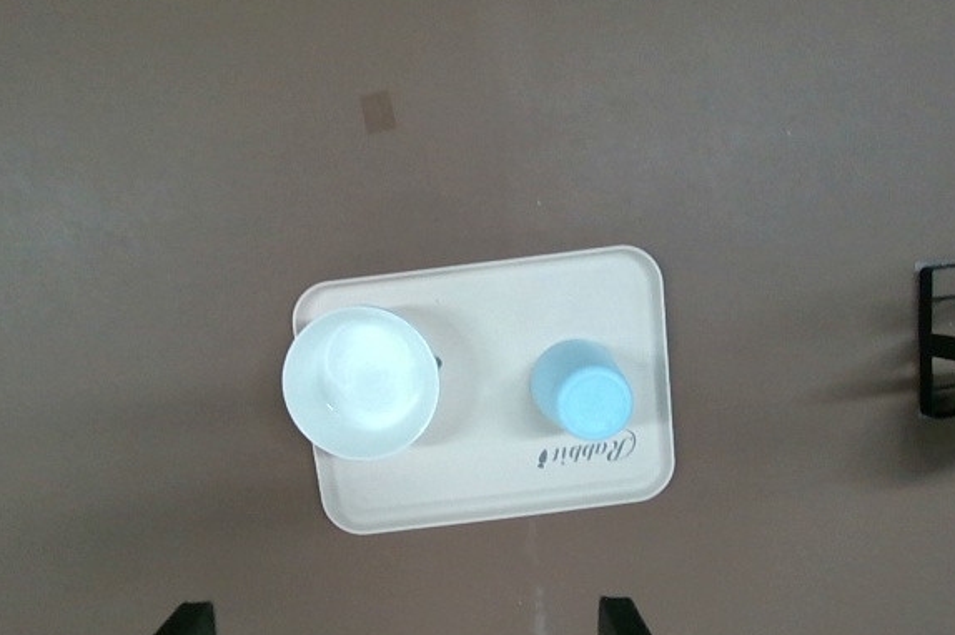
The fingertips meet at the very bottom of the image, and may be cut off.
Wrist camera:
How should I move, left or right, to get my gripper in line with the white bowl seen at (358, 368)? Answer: left
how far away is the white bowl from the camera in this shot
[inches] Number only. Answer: 20.8
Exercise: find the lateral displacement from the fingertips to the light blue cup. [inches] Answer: right: 4.0
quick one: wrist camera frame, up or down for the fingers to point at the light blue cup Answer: up
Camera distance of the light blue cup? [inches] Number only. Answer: 18.0
